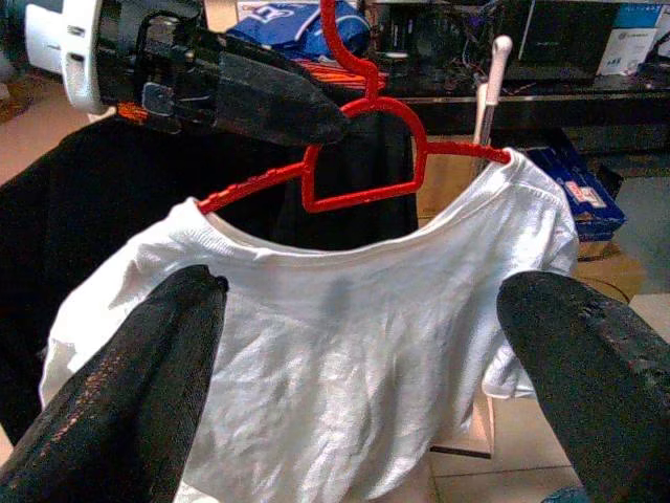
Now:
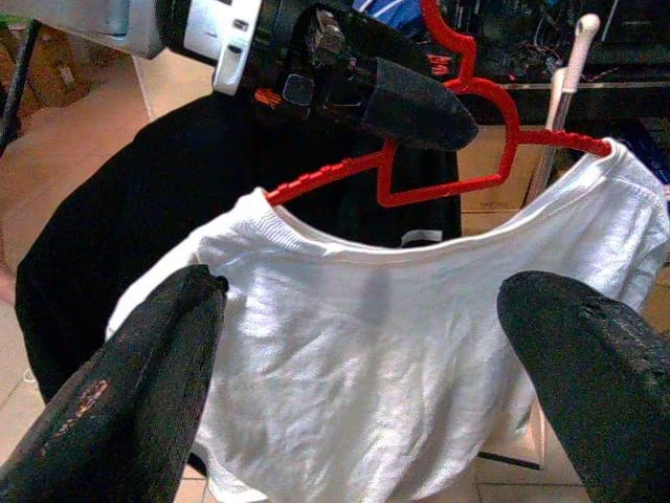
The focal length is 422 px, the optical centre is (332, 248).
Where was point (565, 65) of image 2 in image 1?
[488, 80]
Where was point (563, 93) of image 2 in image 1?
[487, 106]
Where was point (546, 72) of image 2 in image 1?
[474, 87]
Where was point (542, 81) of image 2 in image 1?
[470, 94]
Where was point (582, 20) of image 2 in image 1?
[497, 40]
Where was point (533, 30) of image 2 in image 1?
[461, 49]
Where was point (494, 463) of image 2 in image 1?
[447, 456]
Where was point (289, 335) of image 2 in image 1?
[229, 337]
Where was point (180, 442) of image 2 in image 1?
on the gripper
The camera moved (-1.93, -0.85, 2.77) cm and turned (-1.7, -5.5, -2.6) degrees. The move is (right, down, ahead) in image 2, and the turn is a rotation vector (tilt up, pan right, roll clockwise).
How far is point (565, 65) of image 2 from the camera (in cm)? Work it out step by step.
Same point in image 1: (488, 80)
Lens distortion: small
Corrected for the turn = (488, 80) rotated by (1.7, 5.5, 2.6) degrees = (547, 66)
Parallax in x = 547 - 565 = -18 px
Pixels from centre = 547 - 332 = 215 px
Depth = (focal length × move right - pixels from centre × move ahead) / parallax = (422 × (-1.93) - 215 × 2.77) / (-18) = (-814.46 - 595.55) / (-18) = -1410.01 / (-18) = 78.3 cm
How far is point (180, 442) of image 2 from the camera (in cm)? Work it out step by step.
Same point in image 1: it moves with the camera, so can't triangulate
Estimated depth ≈ 7.6 cm
